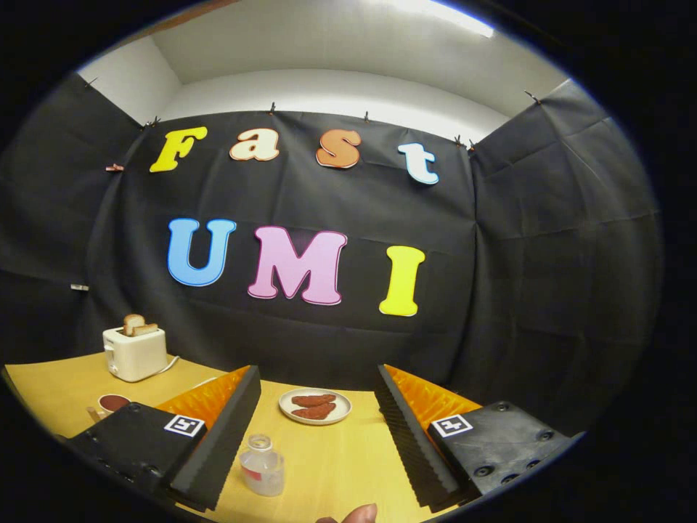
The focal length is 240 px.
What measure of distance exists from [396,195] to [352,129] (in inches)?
17.94

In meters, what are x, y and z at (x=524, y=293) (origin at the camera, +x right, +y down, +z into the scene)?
(0.669, 0.124, 0.709)

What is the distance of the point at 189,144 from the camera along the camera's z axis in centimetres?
87.1

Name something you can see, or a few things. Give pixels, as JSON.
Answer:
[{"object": "reddish label band", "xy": [253, 474]}, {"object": "yellow wooden table", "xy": [332, 457]}, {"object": "person", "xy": [359, 514]}]

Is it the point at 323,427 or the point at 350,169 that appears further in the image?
the point at 350,169

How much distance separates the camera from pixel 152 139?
848 mm

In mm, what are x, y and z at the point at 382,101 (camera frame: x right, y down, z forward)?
(240, -1104, 1110)

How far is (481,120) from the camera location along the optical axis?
1.195 metres

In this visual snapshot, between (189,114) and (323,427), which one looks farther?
(189,114)

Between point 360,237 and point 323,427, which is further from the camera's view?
point 360,237

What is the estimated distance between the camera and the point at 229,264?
0.830 meters

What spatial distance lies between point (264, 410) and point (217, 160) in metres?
1.135

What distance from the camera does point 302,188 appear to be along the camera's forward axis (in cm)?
90.9

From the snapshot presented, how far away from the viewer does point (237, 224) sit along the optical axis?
855 millimetres

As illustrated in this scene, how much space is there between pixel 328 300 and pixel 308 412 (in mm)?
457

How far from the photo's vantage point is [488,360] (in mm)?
762

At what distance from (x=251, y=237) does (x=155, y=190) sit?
63.2 cm

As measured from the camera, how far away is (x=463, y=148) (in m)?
1.089
